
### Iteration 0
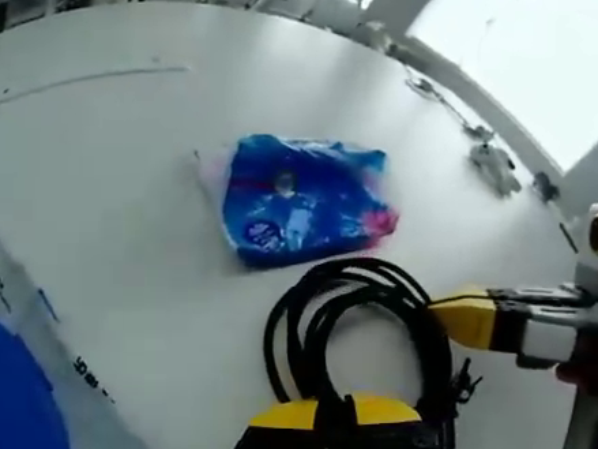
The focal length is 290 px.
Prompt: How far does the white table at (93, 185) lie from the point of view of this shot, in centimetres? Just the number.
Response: 14.6

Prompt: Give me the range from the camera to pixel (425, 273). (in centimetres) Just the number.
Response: 21.0


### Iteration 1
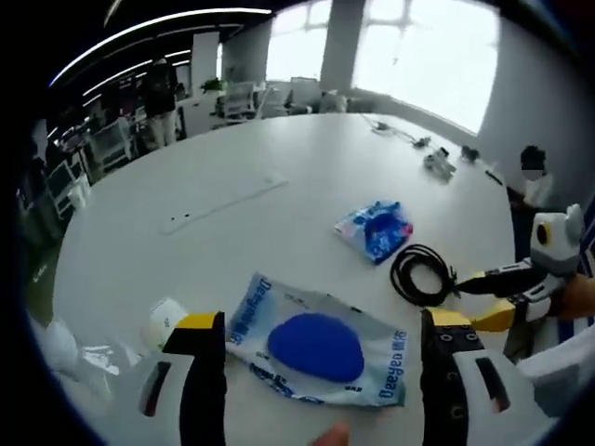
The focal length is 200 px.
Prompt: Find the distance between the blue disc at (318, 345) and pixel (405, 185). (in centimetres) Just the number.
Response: 47.3

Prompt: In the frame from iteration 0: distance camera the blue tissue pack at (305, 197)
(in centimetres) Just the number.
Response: 18.9

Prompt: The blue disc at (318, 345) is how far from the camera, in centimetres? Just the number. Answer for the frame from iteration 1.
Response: 19.3


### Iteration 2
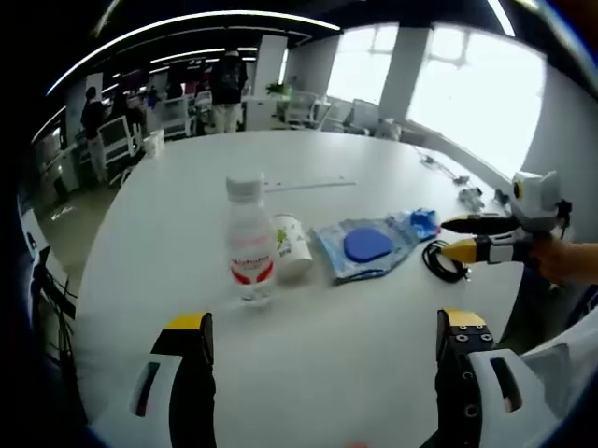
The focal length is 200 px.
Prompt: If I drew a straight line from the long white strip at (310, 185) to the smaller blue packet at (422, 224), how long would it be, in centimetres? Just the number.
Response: 31.2

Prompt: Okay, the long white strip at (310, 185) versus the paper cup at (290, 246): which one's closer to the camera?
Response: paper cup

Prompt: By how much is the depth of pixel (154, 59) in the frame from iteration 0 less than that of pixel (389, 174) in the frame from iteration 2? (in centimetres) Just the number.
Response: 42.5

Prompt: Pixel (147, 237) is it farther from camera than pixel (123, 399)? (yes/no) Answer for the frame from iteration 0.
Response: Yes.


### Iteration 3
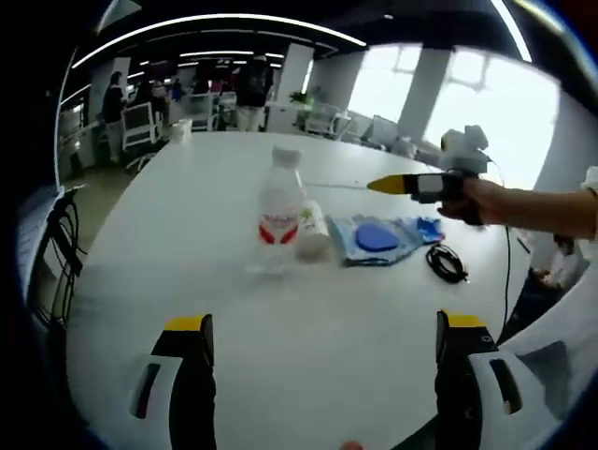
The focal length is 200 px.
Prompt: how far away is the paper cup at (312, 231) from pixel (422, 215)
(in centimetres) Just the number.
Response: 44.8

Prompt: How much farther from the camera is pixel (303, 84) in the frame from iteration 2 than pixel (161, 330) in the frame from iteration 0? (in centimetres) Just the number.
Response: 435.2

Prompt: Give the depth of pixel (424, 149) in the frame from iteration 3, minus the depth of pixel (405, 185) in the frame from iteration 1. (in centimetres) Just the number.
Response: 188.7

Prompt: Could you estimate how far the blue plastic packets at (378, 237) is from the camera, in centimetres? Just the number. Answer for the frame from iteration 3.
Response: 39.7

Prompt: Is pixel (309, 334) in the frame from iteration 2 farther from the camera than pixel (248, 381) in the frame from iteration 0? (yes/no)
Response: Yes.

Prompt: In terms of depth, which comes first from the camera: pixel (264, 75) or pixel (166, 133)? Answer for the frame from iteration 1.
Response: pixel (166, 133)

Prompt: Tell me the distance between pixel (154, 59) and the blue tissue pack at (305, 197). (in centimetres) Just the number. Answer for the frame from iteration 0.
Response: 28.1

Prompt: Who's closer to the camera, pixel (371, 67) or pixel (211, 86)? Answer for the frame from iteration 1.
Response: pixel (371, 67)

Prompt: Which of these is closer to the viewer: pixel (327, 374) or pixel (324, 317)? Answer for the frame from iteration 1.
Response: pixel (327, 374)

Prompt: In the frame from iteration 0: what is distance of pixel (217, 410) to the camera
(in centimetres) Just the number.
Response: 9.9

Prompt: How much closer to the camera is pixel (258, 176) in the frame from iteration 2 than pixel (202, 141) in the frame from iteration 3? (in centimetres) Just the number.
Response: 52.2

